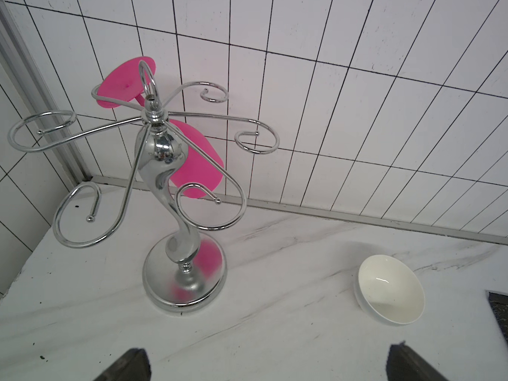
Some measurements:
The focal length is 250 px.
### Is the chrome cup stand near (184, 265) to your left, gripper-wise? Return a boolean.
true

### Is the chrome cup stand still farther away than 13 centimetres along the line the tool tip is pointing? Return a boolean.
true

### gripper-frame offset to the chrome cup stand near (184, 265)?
12.7 centimetres to the left / 18.0 centimetres down / 28.5 centimetres forward

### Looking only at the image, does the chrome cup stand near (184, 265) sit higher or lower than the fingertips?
higher

